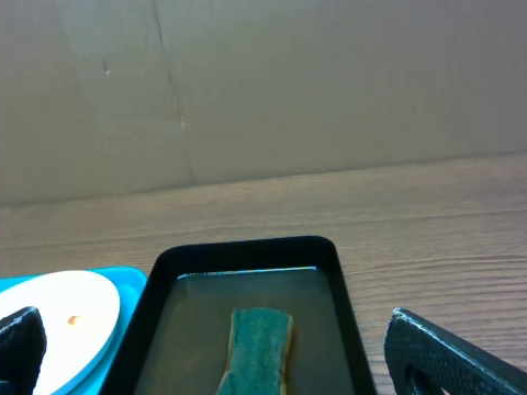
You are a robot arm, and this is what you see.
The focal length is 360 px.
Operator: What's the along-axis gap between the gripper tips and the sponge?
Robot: 15.0 centimeters
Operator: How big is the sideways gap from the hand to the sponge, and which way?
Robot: 3.9 centimeters to the right
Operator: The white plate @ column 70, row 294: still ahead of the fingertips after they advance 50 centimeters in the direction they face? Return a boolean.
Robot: false
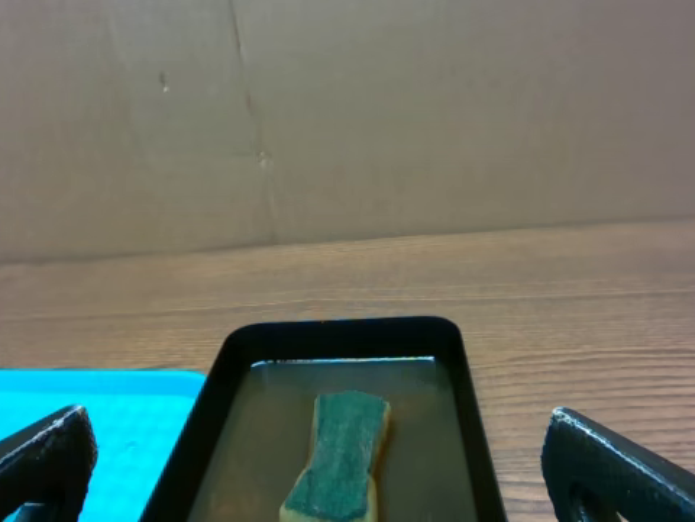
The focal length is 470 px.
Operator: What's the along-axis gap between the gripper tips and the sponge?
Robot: 11.0 centimeters
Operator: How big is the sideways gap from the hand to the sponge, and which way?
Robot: 1.0 centimeters to the right
